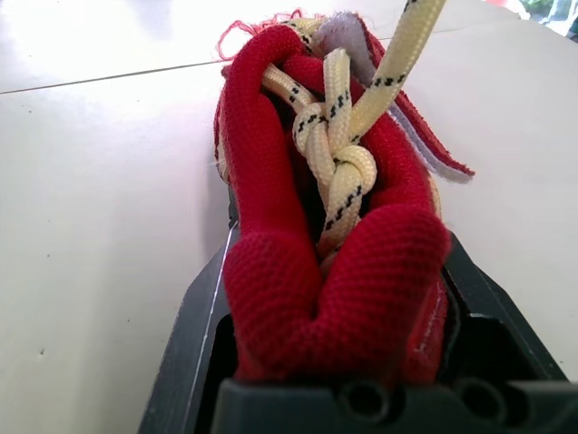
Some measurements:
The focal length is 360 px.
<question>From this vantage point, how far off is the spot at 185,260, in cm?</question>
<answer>11.0 cm</answer>
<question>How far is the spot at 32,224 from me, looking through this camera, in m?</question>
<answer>0.119 m</answer>
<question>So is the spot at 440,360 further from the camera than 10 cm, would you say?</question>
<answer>no</answer>
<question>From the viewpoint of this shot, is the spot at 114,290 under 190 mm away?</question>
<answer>yes</answer>
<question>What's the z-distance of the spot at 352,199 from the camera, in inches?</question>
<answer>2.6 in</answer>
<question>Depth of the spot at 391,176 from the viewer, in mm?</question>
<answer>69 mm</answer>
